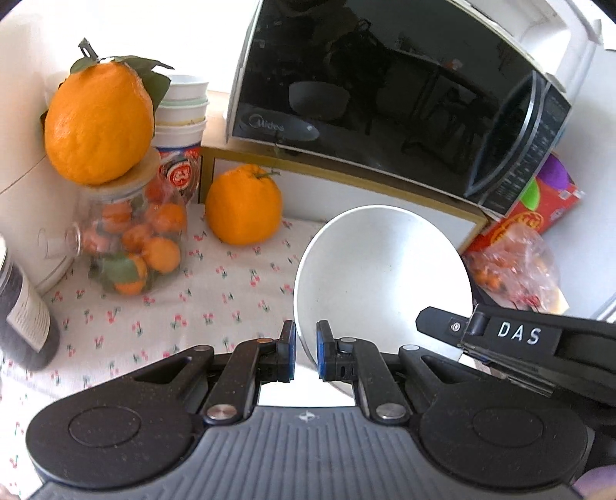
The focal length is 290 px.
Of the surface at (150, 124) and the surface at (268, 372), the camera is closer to the surface at (268, 372).
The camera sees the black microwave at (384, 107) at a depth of 28.0 cm.
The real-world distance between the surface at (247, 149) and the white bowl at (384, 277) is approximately 27.3 cm.
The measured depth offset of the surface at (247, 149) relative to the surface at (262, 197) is 5.8 cm.
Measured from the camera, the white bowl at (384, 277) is 19.1 cm away.
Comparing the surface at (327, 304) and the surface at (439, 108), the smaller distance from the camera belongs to the surface at (327, 304).
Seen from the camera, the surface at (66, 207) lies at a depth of 18.7 cm.
